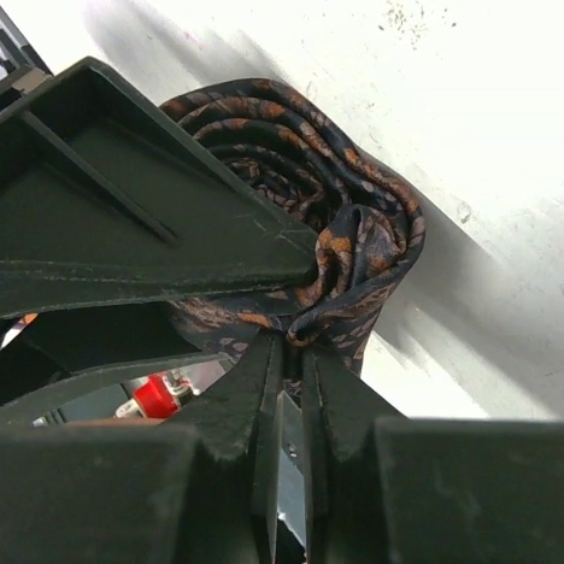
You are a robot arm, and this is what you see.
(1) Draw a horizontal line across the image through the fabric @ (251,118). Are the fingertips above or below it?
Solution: below
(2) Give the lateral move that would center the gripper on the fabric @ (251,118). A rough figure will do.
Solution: left: 1cm
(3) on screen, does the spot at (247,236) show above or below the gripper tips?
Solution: above
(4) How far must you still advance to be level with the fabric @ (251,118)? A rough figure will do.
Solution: ~5cm
